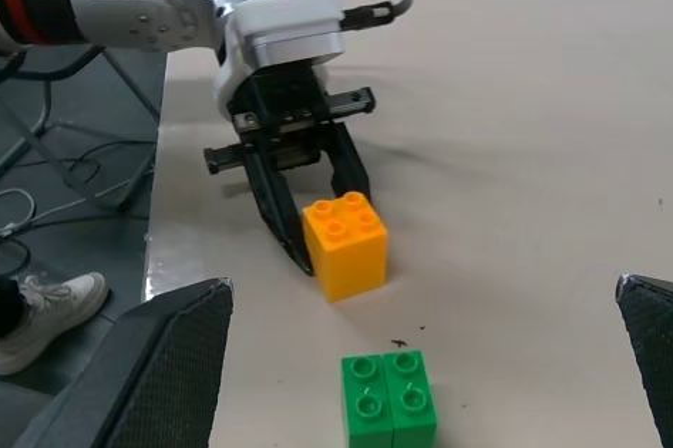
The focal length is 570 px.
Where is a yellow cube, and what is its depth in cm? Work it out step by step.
Position in the image: (346, 235)
Endpoints: (335, 199), (362, 291)
Size in the image = √((362 - 335)² + (291 - 199)²) = 96 px
Actual size ≈ 4.4 cm
Distance from the camera = focal length · actual size / size in the image = 570 · 4.4 / 96 = 26.1 cm
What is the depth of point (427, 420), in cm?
17.9
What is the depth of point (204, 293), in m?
0.086
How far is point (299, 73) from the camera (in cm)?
28.5
